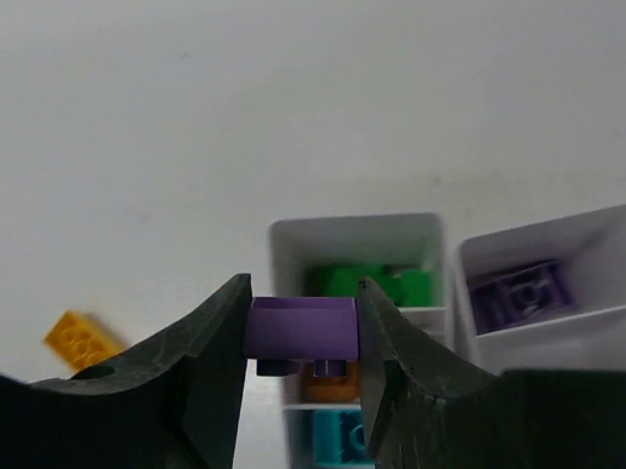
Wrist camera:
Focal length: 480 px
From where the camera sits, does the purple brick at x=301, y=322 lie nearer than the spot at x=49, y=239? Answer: yes
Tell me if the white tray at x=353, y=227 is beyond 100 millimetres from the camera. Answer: yes
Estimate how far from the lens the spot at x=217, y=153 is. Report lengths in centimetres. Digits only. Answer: 42.9
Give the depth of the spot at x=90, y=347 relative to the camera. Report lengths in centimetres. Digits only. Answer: 37.1
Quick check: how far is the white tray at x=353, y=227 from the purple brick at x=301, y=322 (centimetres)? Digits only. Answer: 14.9
